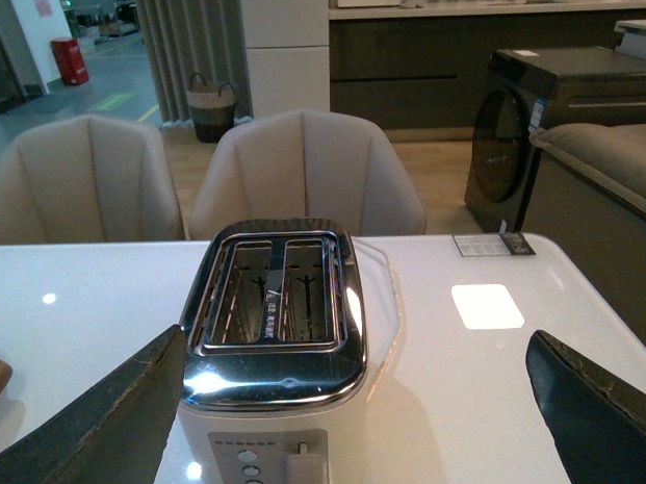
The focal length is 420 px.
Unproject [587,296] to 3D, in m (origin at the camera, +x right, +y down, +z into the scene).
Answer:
(0.417, 0.086, 0.648)

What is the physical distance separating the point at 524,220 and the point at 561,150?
0.395 meters

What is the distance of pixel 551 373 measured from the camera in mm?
89

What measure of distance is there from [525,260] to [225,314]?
580 millimetres

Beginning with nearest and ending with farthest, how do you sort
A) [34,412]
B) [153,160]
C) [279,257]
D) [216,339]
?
[216,339]
[279,257]
[34,412]
[153,160]

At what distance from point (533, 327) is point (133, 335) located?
0.573m

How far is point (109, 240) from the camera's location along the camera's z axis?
102.4 centimetres

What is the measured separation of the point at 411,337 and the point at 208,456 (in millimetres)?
343

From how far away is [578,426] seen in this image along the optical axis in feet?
0.268

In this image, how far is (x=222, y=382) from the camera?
0.279 meters

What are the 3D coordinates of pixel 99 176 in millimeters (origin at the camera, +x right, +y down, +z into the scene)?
(-525, -154, 967)

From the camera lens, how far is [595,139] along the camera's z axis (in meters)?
1.316

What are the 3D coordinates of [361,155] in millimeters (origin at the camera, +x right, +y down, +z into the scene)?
(83, -187, 901)

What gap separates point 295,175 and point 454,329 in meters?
0.503

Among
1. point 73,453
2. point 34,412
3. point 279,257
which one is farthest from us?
point 34,412

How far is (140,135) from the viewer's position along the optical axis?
3.021 ft

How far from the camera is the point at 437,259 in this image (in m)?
0.733

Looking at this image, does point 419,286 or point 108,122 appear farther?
point 108,122

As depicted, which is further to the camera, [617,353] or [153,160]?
[153,160]

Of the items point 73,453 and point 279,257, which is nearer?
point 73,453

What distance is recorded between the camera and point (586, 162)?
52.09 inches

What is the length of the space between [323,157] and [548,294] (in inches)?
20.45

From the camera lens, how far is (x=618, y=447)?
0.073 metres
